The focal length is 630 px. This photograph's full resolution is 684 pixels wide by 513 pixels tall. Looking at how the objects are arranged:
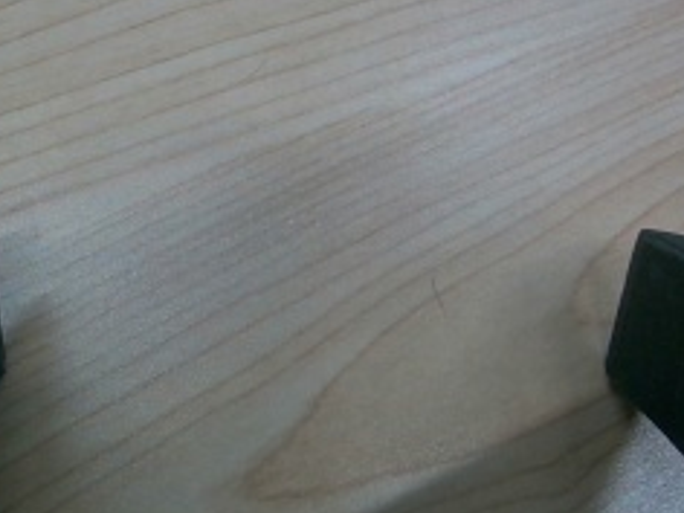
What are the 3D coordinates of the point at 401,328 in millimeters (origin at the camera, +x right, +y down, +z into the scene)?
(9, 11, 103)

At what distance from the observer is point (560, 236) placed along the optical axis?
114mm

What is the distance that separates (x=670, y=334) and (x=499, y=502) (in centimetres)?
3.4

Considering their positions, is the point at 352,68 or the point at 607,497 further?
the point at 352,68

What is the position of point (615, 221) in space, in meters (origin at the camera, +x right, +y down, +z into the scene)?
(0.047, -0.006, 0.116)

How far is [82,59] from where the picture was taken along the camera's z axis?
0.377 ft

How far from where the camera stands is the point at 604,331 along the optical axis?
0.355ft

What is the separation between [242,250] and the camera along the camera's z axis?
0.10 metres

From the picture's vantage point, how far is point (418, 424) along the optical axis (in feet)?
0.32

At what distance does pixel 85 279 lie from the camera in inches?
3.89

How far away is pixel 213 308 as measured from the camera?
0.10 metres

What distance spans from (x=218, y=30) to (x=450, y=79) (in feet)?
0.15

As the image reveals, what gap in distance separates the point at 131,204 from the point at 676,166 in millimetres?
98

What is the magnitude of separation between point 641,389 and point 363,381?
0.04 metres

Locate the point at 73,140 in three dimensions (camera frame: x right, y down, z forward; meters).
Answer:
(-0.049, -0.021, 0.108)

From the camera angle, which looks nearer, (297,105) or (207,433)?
(207,433)

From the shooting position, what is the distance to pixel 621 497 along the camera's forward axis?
0.323 feet

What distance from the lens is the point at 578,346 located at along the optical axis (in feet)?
0.35

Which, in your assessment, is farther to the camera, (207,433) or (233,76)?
(233,76)

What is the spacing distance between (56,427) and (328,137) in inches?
2.64
